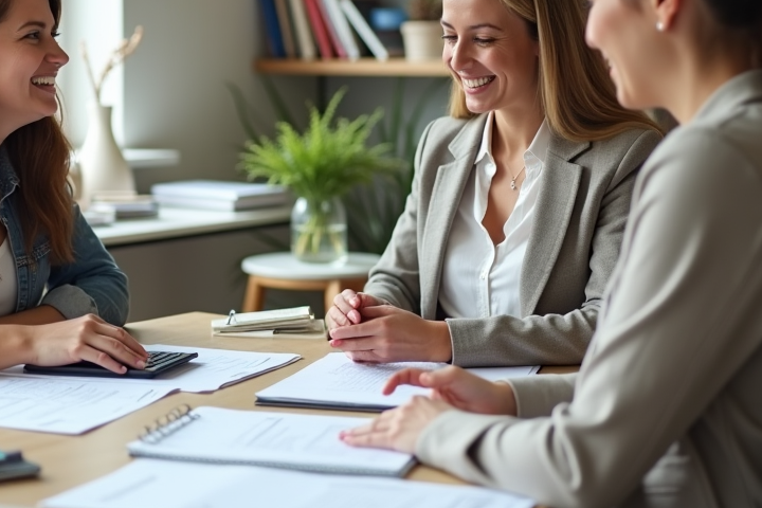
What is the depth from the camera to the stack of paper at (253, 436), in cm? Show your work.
Opposite edges: (128, 443), (414, 465)
Physical size parallel to the image plane ~ 31.3 cm
Size in pixels = sqrt((414 - 128)**2 + (465 - 443)**2) = 287 px
Focal length ~ 1290 px
Distance = focal length * physical size / size in pixels = 1290 * 31.3 / 287 = 140.7 cm
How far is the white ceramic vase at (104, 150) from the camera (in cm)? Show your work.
Opposite edges: (96, 102), (115, 196)
Physical size parallel to the image plane ~ 26.1 cm
Size in pixels = sqrt((115 - 96)**2 + (196 - 102)**2) = 96 px
Distance = focal length * physical size / size in pixels = 1290 * 26.1 / 96 = 350.7 cm
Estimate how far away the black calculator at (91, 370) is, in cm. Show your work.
Opposite edges: (25, 365), (183, 364)
Physical size parallel to the image plane ~ 21.8 cm
Size in pixels = sqrt((183 - 25)**2 + (365 - 364)**2) = 158 px
Distance = focal length * physical size / size in pixels = 1290 * 21.8 / 158 = 178.0 cm
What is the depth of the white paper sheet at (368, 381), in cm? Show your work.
Opposite edges: (258, 401), (538, 367)
Physical size parallel to the image plane ~ 36.7 cm
Size in pixels = sqrt((538 - 258)**2 + (401 - 367)**2) = 282 px
Distance = focal length * physical size / size in pixels = 1290 * 36.7 / 282 = 167.9 cm
